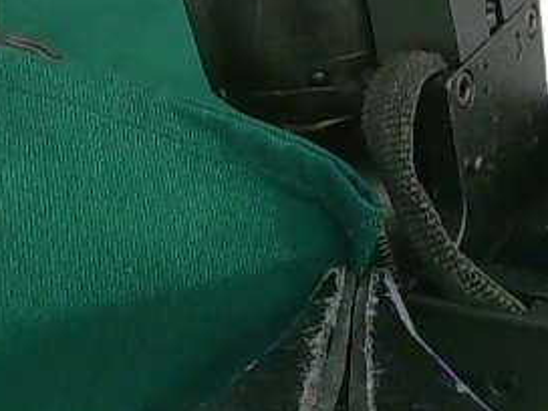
[request] Give the depth of the spot at pixel (x=19, y=89) relative to the camera. Answer in m.
[reply] 0.136 m.
[request] What's the camera's distance to the spot at pixel (x=512, y=395)? Answer in m.
[reply] 0.129 m.
[request] depth of the spot at pixel (x=482, y=3)
Answer in m.
[reply] 0.142 m.
[request] What distance is the spot at pixel (x=436, y=242) from the camera at? Answer in m.
[reply] 0.129 m.
[request] Give me the depth of the spot at pixel (x=345, y=27). Answer in m.
[reply] 0.144 m.
[request] does the spot at pixel (x=393, y=220) sit further than 0.07 m away from the lens
[reply] Yes.
